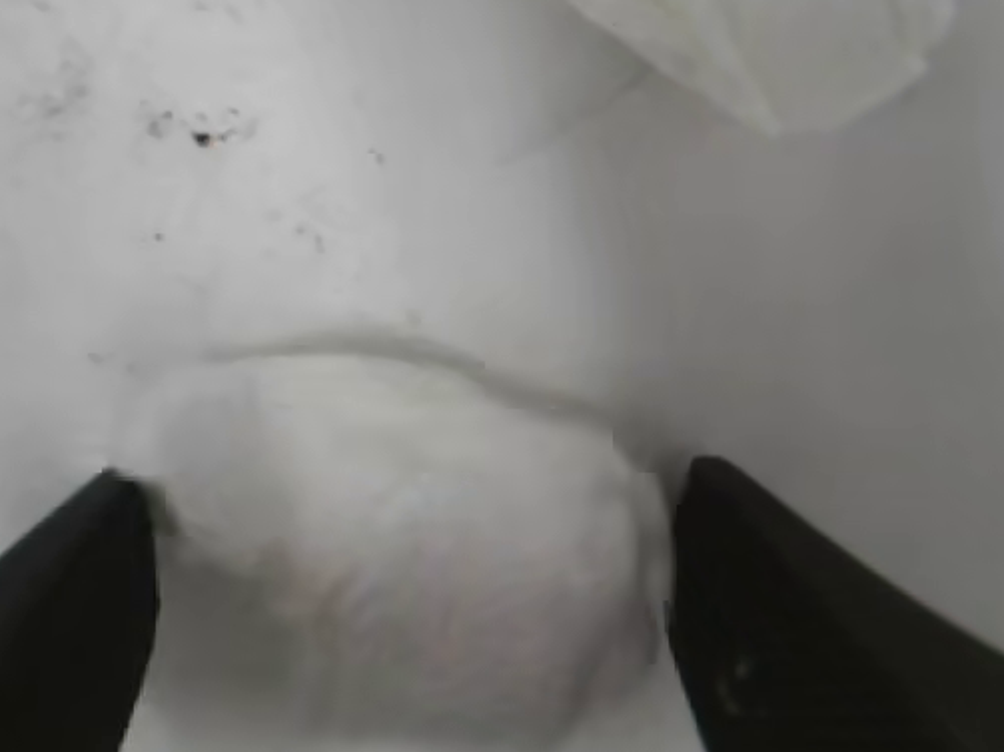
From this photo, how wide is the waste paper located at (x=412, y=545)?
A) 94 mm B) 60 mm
B) 60 mm
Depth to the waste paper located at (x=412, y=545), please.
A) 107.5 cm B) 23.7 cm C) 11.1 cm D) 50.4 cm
C) 11.1 cm
